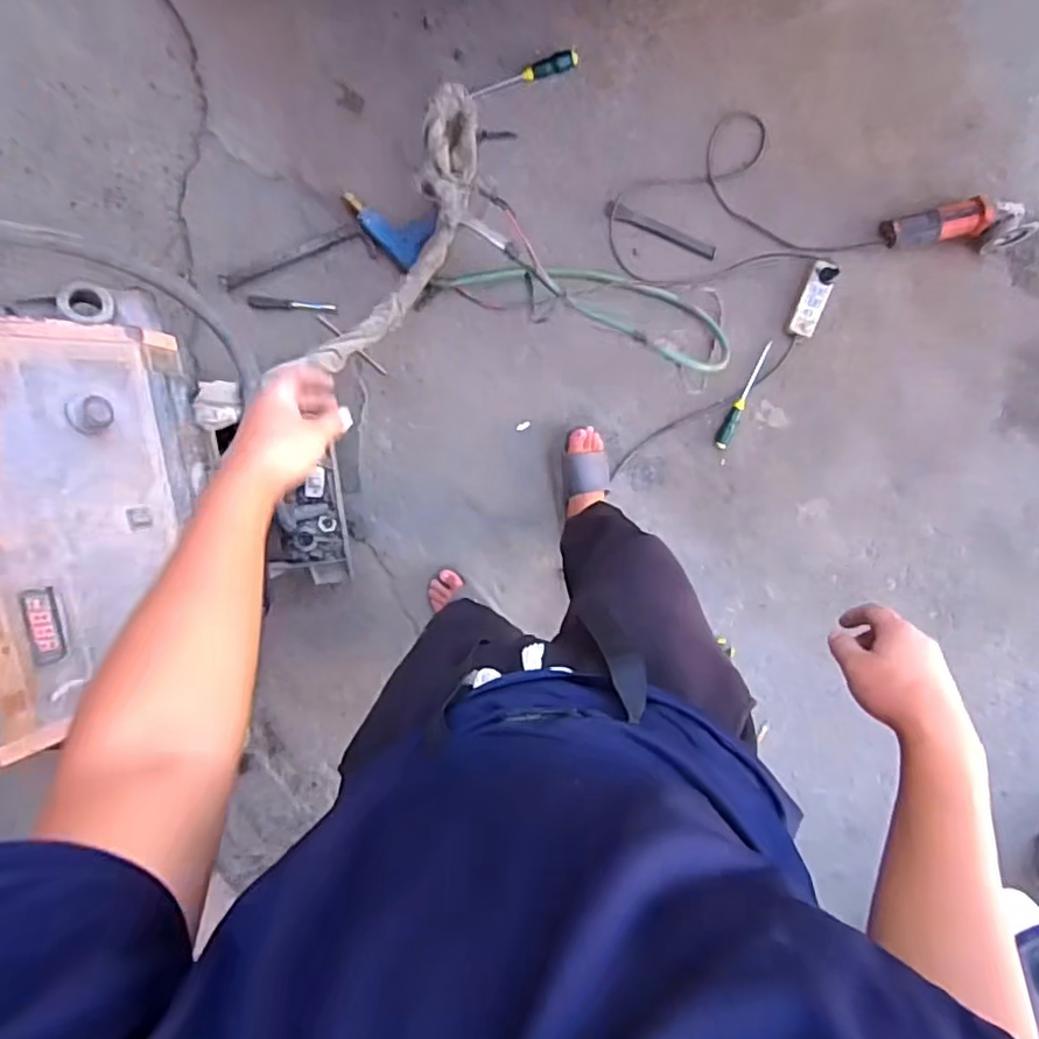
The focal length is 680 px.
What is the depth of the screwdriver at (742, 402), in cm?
142.9
